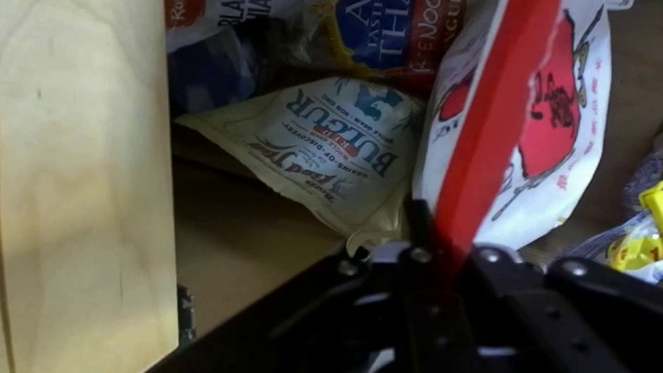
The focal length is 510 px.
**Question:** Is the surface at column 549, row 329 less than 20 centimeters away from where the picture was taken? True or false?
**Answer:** True.

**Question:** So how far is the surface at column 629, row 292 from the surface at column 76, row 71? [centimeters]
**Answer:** About 16.7 centimeters apart.

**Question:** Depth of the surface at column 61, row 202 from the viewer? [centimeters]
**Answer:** Its depth is about 17.7 centimeters.

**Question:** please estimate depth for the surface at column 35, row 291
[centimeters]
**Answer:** Its depth is about 18.0 centimeters.

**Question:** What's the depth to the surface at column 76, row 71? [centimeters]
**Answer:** It's 16.6 centimeters away.

